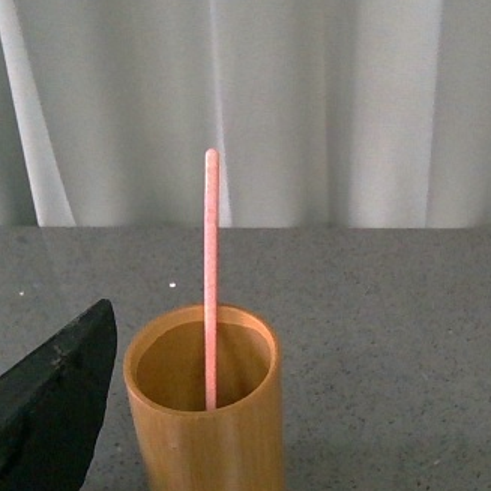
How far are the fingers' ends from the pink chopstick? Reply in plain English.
Around 24.4 cm, I'd say.

